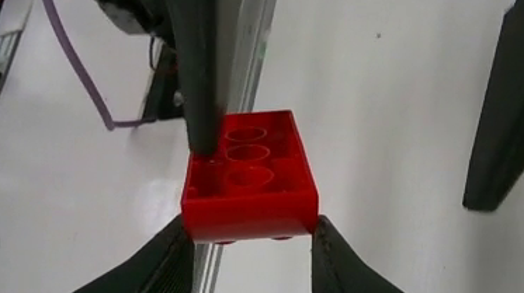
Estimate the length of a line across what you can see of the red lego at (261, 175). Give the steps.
Physical size ≈ 3.2 cm
Edges: (186, 181), (310, 172)
Size in the image = √((310 − 186)² + (181 − 172)²) = 124 px
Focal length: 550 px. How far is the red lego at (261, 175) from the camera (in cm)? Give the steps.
Distance = focal length × physical size ÷ size in the image = 550 × 3.2 ÷ 124 = 14.2 cm
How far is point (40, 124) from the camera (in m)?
0.741
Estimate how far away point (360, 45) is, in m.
0.457
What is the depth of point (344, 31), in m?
0.473
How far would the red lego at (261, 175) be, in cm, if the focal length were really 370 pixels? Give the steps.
Distance = focal length × physical size ÷ size in the image = 370 × 3.2 ÷ 124 = 9.5 cm
